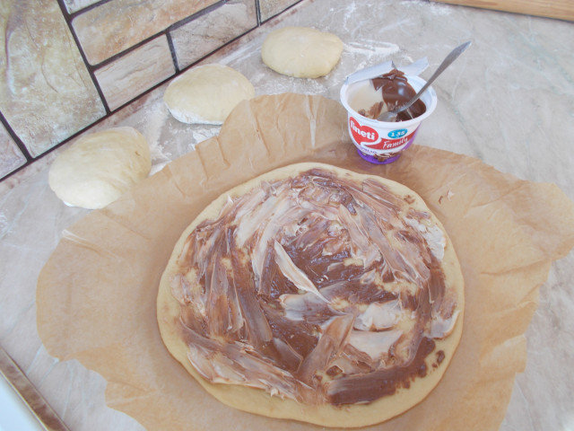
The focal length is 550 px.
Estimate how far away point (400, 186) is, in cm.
58.0
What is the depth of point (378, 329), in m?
0.491
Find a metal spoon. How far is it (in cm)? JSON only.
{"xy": [435, 75], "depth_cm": 52.7}
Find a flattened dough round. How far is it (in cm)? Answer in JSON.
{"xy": [289, 405], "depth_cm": 45.2}
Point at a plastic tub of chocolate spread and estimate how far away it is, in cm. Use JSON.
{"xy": [378, 102], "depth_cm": 58.1}
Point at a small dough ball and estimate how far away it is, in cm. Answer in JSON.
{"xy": [100, 167], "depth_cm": 54.9}
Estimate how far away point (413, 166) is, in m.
0.595
